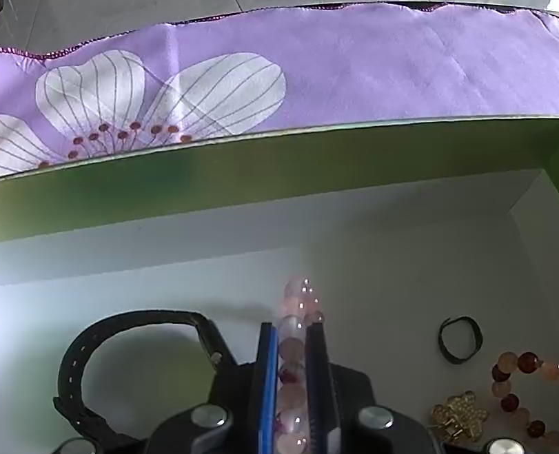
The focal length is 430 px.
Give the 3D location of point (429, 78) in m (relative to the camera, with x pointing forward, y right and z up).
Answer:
(0.261, 0.101, 0.101)

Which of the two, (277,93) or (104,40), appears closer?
(277,93)

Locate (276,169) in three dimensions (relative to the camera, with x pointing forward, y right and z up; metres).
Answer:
(0.138, -0.001, 0.019)

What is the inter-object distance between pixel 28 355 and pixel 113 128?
0.132m

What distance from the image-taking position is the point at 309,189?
0.498ft

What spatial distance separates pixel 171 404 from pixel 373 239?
4.41 inches

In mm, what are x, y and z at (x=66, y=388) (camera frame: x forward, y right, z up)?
(131, -77, -58)

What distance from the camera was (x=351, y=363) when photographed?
0.161m

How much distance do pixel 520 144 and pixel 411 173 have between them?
0.163 feet

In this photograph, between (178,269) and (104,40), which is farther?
(104,40)

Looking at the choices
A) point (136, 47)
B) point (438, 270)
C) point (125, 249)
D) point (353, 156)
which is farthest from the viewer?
point (136, 47)

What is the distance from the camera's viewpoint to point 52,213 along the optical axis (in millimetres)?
131

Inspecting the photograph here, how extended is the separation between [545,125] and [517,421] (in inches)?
4.91

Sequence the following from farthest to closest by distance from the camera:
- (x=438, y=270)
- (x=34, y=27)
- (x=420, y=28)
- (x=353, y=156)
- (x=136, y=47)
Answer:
1. (x=34, y=27)
2. (x=420, y=28)
3. (x=136, y=47)
4. (x=438, y=270)
5. (x=353, y=156)

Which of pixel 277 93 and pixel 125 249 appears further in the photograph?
pixel 277 93

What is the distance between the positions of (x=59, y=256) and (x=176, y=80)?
0.138 m

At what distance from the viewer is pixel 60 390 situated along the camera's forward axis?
0.131 m

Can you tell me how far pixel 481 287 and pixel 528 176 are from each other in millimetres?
57

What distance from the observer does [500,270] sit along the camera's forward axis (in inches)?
7.28

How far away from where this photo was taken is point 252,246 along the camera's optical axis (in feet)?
0.584

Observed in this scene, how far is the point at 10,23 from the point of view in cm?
104.9

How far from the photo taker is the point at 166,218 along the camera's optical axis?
0.485 ft

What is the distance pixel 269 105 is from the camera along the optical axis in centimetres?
23.7
